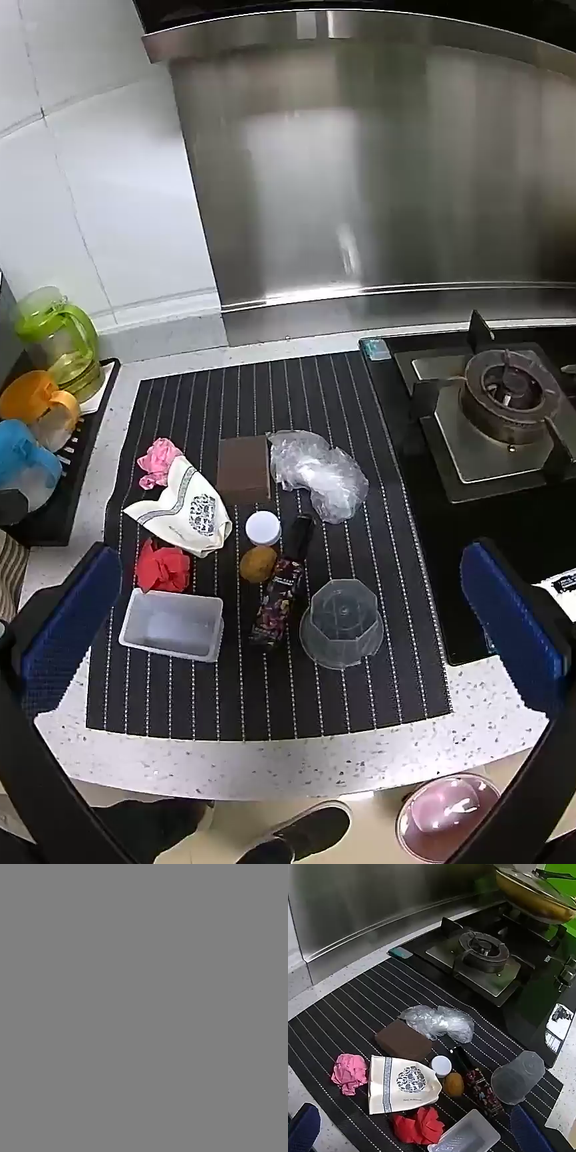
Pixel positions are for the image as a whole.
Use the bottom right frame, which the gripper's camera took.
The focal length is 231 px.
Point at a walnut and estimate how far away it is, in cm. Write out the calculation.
Location: (453, 1084)
Edges: (453, 1071), (453, 1097)
Size in the image = 1097 - 1071 = 26 px
Actual size ≈ 3.7 cm
Distance from the camera = focal length * actual size / size in the image = 231 * 3.7 / 26 = 32.9 cm
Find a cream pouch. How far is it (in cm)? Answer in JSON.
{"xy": [402, 1084], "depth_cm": 30.8}
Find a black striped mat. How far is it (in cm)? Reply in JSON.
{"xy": [346, 1028], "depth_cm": 37.0}
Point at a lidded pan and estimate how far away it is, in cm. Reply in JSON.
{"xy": [536, 894], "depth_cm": 47.4}
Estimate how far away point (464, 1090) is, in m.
0.329
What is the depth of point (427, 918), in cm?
55.6
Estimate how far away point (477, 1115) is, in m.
0.273
